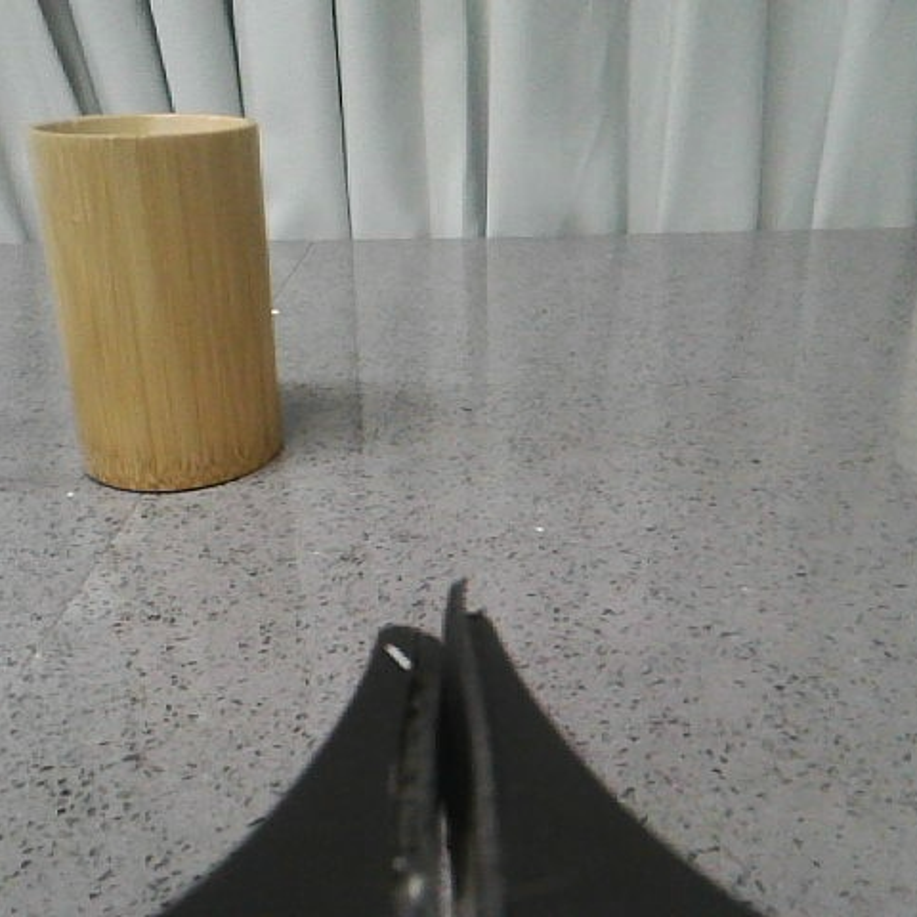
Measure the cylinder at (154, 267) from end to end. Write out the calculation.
True span ≈ 14.9 cm
Edges: (142, 116), (173, 489)
Span in pixels = √((173 − 142)² + (489 − 116)²) = 374 px
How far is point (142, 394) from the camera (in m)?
0.342
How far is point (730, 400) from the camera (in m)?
0.430
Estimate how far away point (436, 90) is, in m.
0.717
